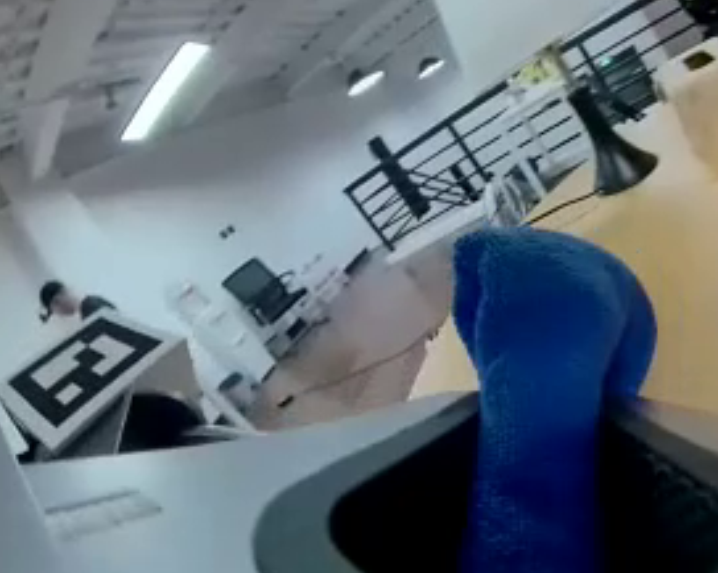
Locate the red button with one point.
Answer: I can't spot any red button.
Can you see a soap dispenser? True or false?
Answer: False.
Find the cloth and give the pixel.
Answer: column 547, row 405
